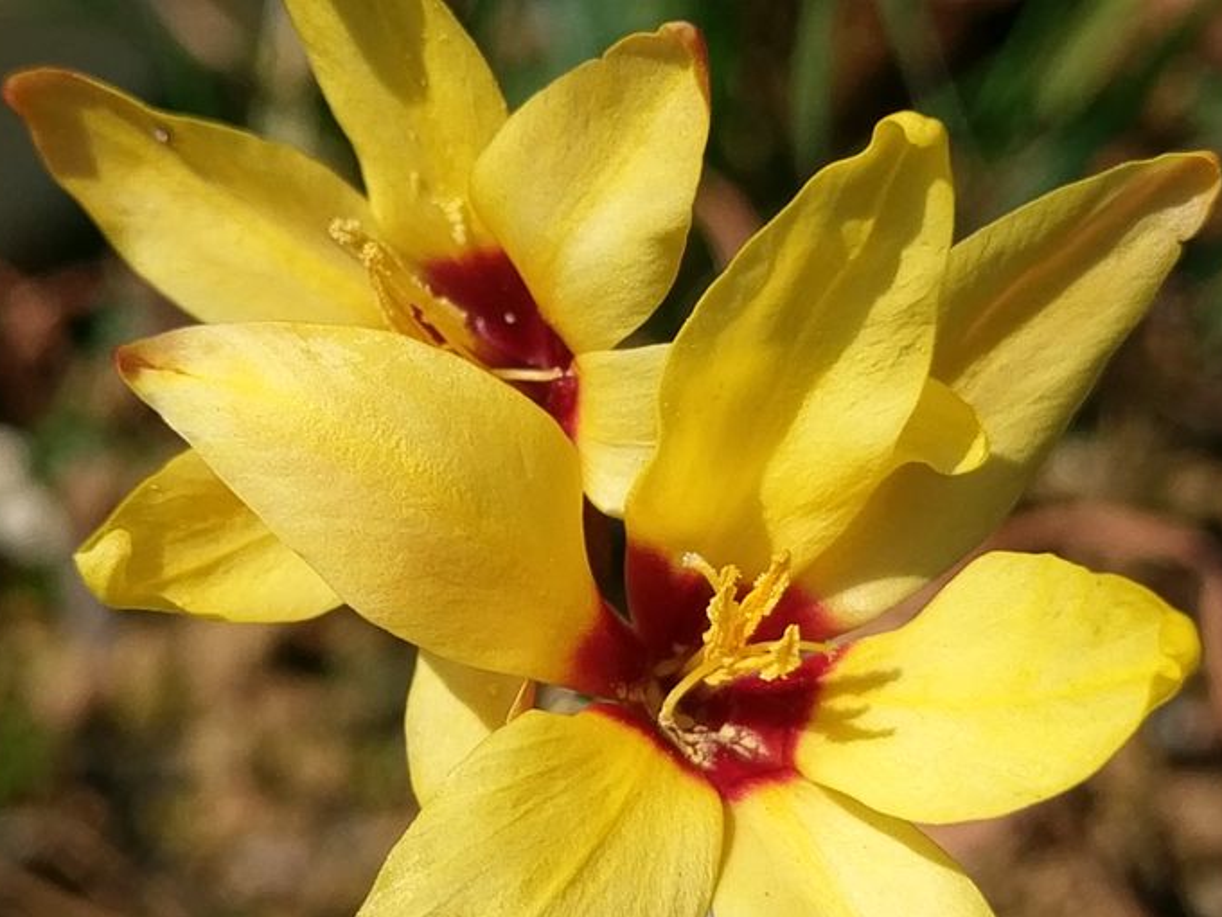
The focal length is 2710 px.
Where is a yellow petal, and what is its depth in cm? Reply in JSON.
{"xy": [394, 480], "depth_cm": 10.5}
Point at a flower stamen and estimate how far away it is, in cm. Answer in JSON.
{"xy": [737, 635], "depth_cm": 11.5}
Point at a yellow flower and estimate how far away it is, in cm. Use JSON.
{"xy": [723, 651], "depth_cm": 11.6}
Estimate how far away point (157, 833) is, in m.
0.179
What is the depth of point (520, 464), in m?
0.108
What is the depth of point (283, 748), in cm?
18.0
